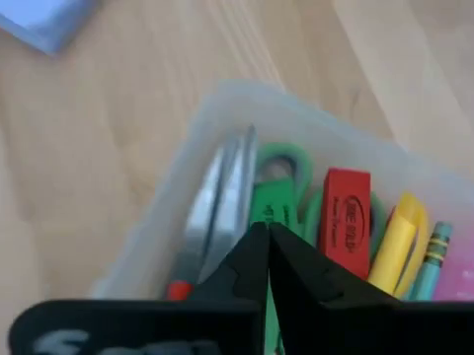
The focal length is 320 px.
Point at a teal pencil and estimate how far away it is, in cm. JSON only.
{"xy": [430, 258], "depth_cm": 13.9}
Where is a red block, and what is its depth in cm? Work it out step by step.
Position in the image: (346, 219)
Opposite edges: (320, 222), (370, 224)
Span in the image = sqrt((370 - 320)^2 + (224 - 222)^2) = 50 px
True span ≈ 2.2 cm
Depth = focal length * true span / span in the image = 320 * 2.2 / 50 = 14.1 cm
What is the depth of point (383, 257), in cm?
13.7
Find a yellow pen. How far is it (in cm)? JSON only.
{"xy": [396, 240], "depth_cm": 13.7}
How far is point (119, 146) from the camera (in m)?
0.159
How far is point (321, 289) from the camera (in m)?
0.062
